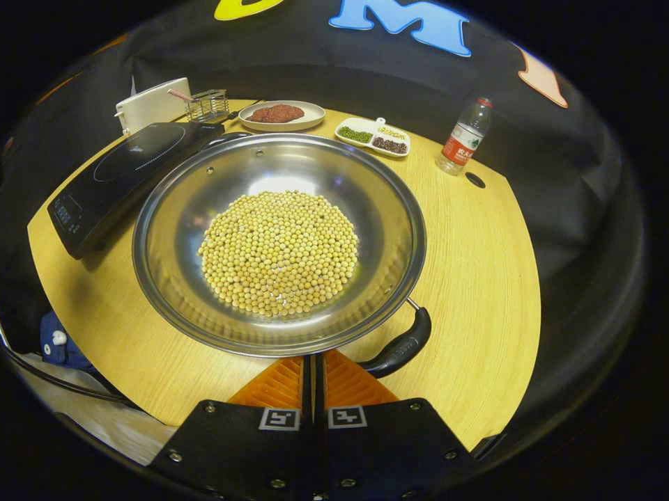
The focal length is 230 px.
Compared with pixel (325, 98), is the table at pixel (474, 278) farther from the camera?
no
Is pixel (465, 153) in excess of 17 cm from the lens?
yes
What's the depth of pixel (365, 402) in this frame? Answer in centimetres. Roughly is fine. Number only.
8
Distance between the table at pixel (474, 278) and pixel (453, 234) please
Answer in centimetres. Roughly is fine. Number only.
8
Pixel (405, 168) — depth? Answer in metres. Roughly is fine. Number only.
0.39
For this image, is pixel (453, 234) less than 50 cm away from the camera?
yes
